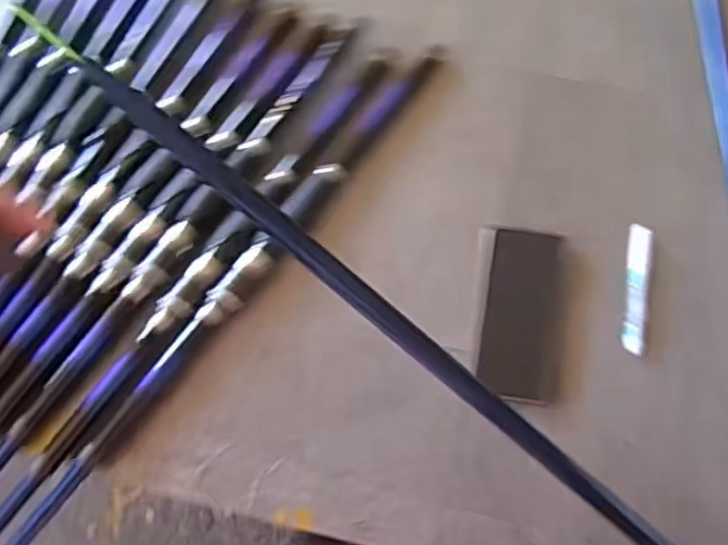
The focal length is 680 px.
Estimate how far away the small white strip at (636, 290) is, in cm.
62.0
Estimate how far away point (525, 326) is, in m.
0.615
